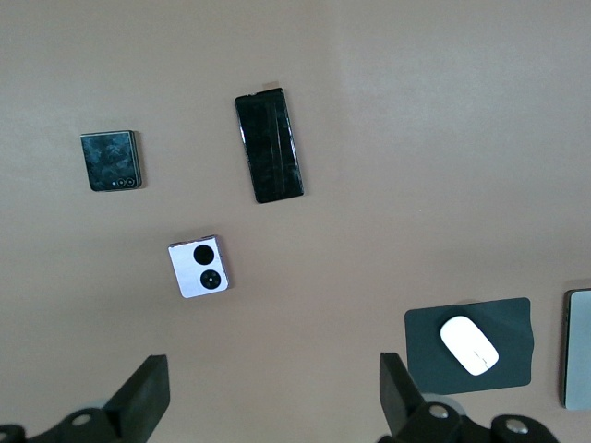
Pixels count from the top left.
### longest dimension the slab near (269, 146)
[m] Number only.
0.156

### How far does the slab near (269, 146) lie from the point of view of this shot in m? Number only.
0.517

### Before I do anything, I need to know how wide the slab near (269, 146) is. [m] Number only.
0.071

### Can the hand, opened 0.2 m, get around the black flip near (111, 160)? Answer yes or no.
Yes

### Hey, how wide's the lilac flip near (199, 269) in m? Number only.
0.075

